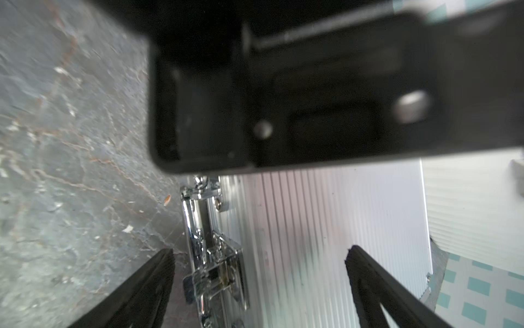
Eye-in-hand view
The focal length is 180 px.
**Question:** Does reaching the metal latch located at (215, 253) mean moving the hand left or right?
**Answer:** left

